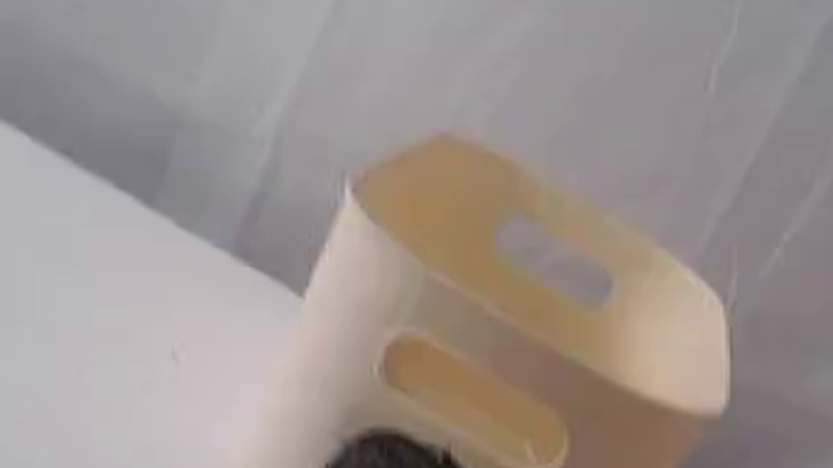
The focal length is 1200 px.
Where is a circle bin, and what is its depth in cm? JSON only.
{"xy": [569, 400], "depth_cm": 45.5}
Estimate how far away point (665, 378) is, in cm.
62.3
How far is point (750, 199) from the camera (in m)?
0.745
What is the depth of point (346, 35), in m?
0.769
